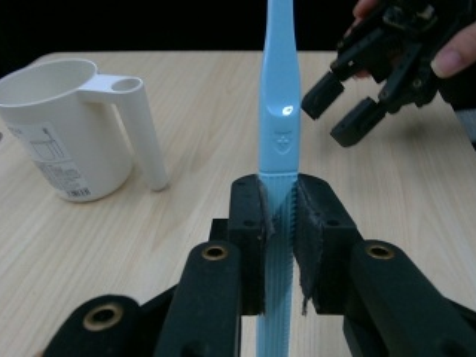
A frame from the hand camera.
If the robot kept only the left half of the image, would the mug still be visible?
Yes
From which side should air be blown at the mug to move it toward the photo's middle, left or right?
Left
